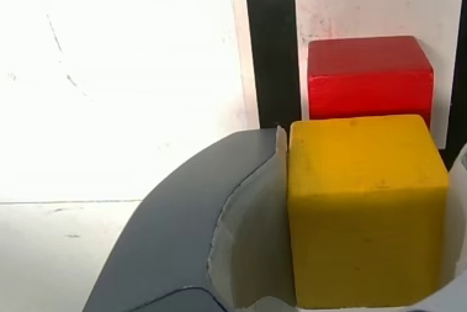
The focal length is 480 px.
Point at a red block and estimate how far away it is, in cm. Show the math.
Location: (357, 75)
Edges: (308, 75), (433, 81)
Apparent size = sqrt((433 - 308)^2 + (81 - 75)^2) = 125 px
Physical size: about 3.9 cm
Distance = focal length * physical size / apparent size = 480 * 3.9 / 125 = 15.0 cm
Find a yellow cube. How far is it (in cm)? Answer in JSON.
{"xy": [366, 176], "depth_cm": 11.8}
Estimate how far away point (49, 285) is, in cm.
26.4
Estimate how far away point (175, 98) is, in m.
0.202
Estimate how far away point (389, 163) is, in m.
0.123
